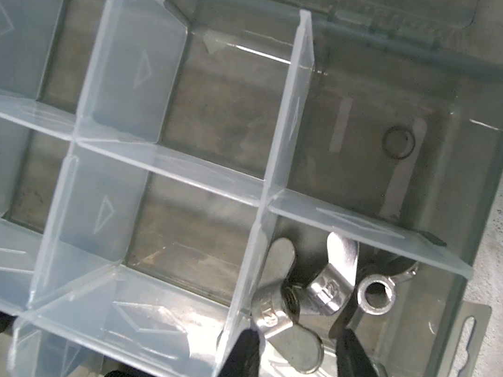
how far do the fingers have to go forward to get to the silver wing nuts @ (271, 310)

Depth-wise, along the approach, the silver wing nuts @ (271, 310) lies in front of the fingers by 3.7 cm.

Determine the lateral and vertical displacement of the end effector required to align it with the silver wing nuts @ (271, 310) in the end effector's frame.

The in-plane displacement from the gripper axis to the silver wing nuts @ (271, 310) amounts to 0.9 cm left and 2.9 cm down.

